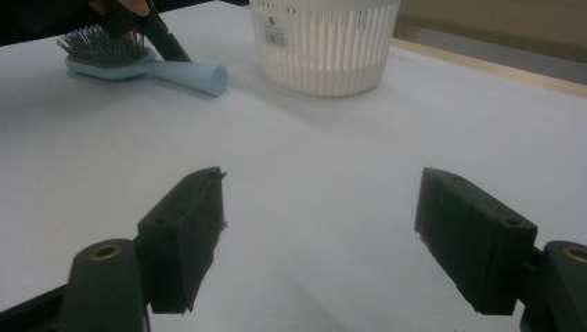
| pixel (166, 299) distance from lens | 7 cm |
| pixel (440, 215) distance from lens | 9 cm |
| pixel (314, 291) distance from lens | 16 cm |
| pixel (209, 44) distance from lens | 42 cm |
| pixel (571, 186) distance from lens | 21 cm |
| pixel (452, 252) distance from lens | 8 cm |
